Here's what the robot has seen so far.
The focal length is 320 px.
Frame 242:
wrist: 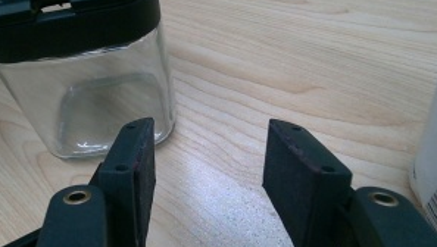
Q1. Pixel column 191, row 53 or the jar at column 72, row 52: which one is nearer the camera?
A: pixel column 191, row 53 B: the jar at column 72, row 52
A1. B: the jar at column 72, row 52

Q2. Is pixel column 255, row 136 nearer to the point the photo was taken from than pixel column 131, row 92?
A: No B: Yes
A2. A: No

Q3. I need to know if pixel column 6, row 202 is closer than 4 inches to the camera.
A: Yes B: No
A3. B: No

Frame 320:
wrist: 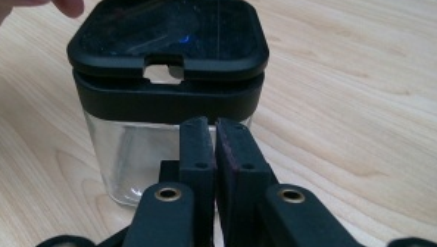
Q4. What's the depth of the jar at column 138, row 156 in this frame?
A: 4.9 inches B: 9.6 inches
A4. A: 4.9 inches

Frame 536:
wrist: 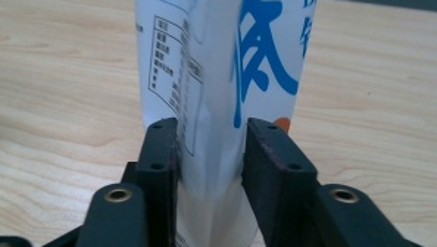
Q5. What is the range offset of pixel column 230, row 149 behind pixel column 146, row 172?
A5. 0.8 inches

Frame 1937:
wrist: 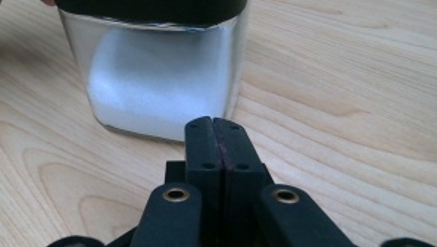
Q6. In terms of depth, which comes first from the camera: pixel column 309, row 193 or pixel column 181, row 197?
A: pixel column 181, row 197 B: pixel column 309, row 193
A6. A: pixel column 181, row 197

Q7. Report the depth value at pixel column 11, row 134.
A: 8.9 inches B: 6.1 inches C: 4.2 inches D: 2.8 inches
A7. B: 6.1 inches

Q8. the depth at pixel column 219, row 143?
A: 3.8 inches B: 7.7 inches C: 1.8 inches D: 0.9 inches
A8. A: 3.8 inches

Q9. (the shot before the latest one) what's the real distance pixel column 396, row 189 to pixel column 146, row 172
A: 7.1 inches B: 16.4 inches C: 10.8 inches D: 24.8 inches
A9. A: 7.1 inches

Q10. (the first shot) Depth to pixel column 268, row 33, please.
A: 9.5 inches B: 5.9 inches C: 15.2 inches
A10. A: 9.5 inches

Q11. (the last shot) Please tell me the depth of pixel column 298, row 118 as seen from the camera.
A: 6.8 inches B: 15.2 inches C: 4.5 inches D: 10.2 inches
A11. A: 6.8 inches

